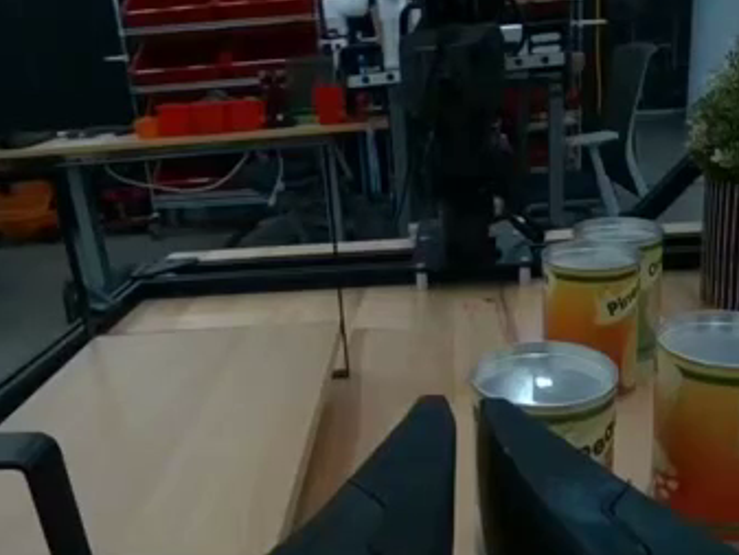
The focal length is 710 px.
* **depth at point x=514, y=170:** 72.2 centimetres.
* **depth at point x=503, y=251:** 75.4 centimetres.
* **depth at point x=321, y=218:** 357.5 centimetres.
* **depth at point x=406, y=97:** 57.2 centimetres.
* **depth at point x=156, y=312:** 76.0 centimetres.
